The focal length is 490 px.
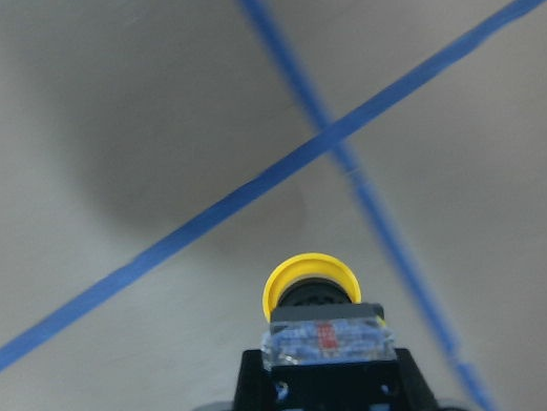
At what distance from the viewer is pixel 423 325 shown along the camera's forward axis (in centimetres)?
28.2

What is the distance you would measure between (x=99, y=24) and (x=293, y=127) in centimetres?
10.4

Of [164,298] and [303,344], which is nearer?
[303,344]

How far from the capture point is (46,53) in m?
0.227

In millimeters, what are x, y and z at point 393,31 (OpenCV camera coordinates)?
(63, -91, 253)

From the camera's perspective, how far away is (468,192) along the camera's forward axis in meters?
0.274

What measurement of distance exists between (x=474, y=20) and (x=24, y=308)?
0.902 ft

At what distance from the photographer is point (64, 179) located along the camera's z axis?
23.6 cm

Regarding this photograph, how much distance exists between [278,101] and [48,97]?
0.109 metres

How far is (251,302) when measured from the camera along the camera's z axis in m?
0.261

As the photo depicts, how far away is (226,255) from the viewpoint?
255 mm

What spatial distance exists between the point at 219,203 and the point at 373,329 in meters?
0.129

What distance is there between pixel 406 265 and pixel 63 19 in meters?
0.215

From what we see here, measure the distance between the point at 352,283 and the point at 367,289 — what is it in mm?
90

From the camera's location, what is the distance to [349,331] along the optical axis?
0.139 metres

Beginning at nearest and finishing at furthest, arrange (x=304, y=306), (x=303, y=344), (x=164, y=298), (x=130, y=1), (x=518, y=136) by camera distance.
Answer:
(x=303, y=344)
(x=304, y=306)
(x=130, y=1)
(x=164, y=298)
(x=518, y=136)

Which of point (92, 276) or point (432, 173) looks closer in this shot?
point (92, 276)

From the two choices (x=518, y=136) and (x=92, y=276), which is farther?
(x=518, y=136)

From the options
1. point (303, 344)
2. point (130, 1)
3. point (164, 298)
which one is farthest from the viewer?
point (164, 298)

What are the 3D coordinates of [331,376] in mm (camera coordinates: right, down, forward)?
(15, 44, 124)

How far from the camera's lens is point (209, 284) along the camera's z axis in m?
0.256

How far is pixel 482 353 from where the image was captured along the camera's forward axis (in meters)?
0.292

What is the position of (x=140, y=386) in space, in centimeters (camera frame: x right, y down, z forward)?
(-7.0, 9.4, 25.7)
